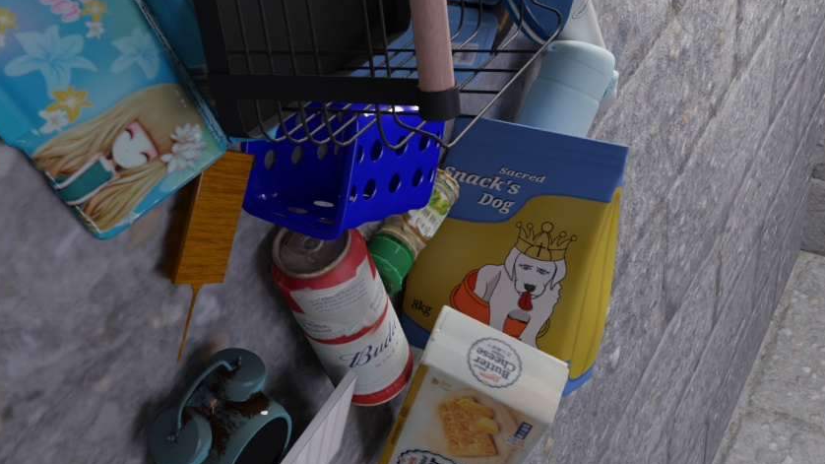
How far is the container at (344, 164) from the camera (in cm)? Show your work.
Edges: (242, 149), (442, 149)
True size ≈ 13.1 cm
Apparent size = 442 - 242 = 200 px
Focal length ≈ 900 px
Distance from the camera = focal length * true size / apparent size = 900 * 13.1 / 200 = 59.0 cm
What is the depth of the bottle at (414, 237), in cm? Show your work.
Edges: (450, 173), (382, 283)
True size ≈ 10.3 cm
Apparent size = sqrt((450 - 382)^2 + (283 - 173)^2) = 129 px
Distance from the camera = focal length * true size / apparent size = 900 * 10.3 / 129 = 71.9 cm
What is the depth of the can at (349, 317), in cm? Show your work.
Edges: (291, 231), (368, 406)
True size ≈ 13.9 cm
Apparent size = sqrt((368 - 291)^2 + (406 - 231)^2) = 191 px
Distance from the camera = focal length * true size / apparent size = 900 * 13.9 / 191 = 65.5 cm
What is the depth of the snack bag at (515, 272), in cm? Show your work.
Edges: (624, 145), (563, 393)
True size ≈ 21.6 cm
Apparent size = sqrt((624 - 563)^2 + (393 - 145)^2) = 255 px
Distance from the camera = focal length * true size / apparent size = 900 * 21.6 / 255 = 76.2 cm
